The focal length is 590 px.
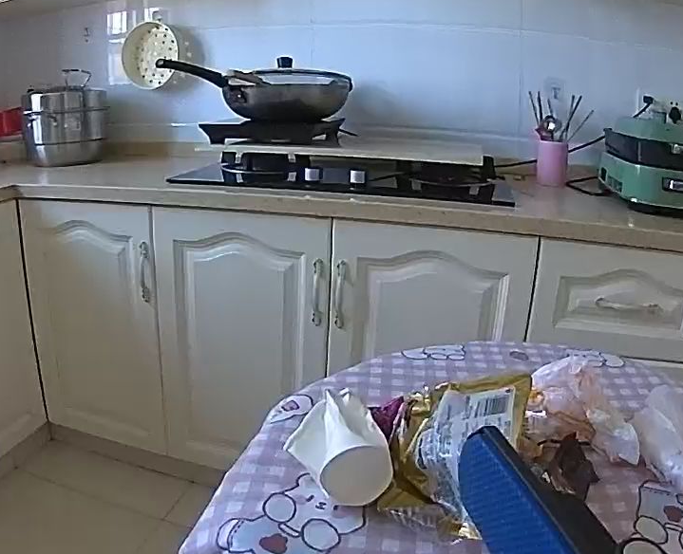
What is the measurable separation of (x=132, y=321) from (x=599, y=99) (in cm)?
135.5

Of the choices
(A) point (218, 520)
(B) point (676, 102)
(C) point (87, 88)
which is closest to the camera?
(A) point (218, 520)

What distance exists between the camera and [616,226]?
3.347ft

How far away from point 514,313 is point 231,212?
1.975 feet

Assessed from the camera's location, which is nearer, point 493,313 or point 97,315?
point 493,313

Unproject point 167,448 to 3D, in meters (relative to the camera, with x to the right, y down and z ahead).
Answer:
(-0.437, 0.447, 1.427)

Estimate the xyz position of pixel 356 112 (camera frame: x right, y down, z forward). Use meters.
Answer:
(0.052, -0.461, 1.615)

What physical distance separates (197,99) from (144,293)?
72.0 cm

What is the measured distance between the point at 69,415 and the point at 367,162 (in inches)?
41.49

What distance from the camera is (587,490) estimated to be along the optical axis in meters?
0.44

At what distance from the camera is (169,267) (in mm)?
1255

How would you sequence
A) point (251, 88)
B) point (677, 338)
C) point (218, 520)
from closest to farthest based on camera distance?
1. point (218, 520)
2. point (677, 338)
3. point (251, 88)

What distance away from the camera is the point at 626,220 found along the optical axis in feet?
3.51

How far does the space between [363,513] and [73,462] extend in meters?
1.33

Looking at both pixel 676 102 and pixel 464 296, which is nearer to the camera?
pixel 464 296

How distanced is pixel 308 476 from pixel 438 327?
2.408 feet

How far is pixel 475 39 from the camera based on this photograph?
1487mm

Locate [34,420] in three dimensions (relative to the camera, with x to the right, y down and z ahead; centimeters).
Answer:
(-84.2, 41.2, 144.7)

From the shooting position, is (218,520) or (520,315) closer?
(218,520)

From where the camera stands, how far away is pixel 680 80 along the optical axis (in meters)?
1.38

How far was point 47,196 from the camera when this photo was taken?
1.27m

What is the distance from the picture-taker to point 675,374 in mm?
1063

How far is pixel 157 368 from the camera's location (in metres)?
1.35
